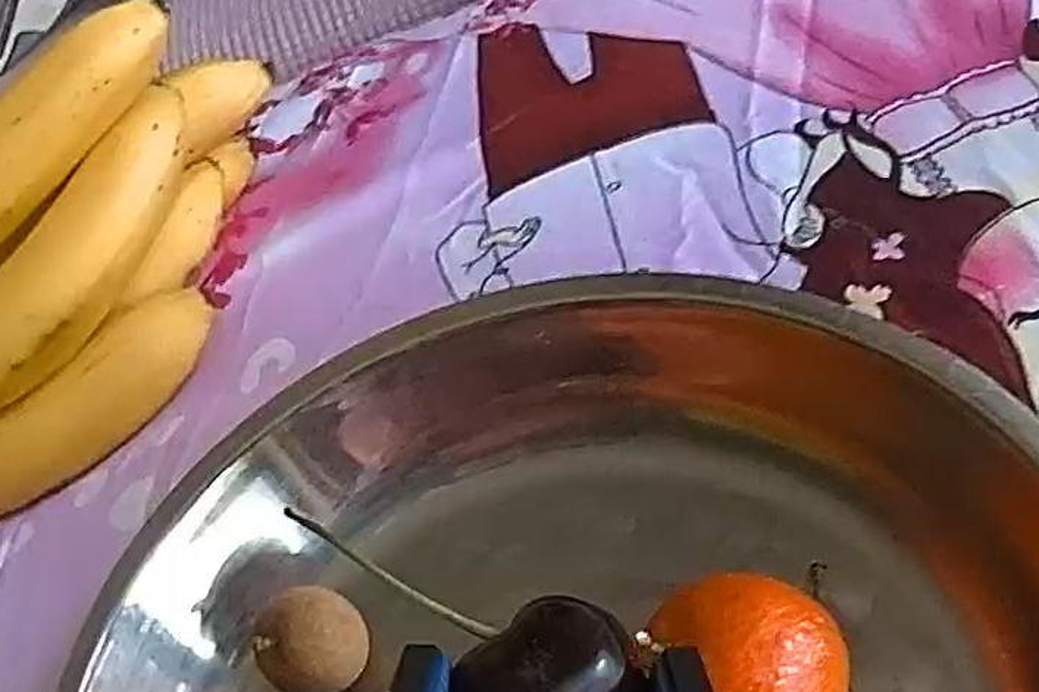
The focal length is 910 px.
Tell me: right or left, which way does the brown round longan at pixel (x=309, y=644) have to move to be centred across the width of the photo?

right

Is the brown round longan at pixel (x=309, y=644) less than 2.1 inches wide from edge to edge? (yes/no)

yes

